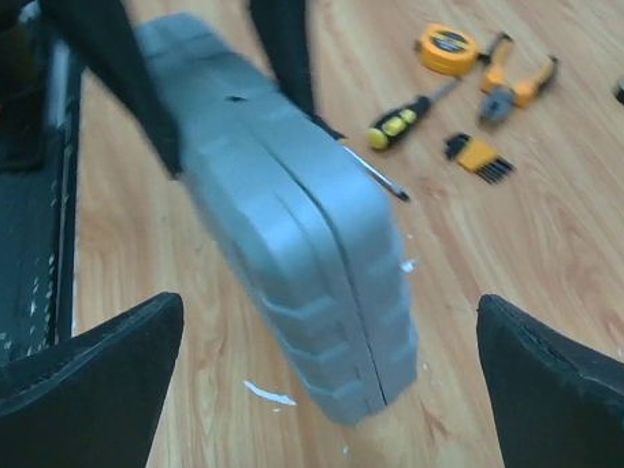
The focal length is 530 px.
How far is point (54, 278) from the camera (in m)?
0.346
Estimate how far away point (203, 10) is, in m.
0.568
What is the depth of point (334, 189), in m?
0.153
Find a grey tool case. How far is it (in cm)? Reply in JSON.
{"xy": [294, 214], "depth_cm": 14.9}
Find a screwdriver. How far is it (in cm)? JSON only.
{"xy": [389, 130], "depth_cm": 44.8}
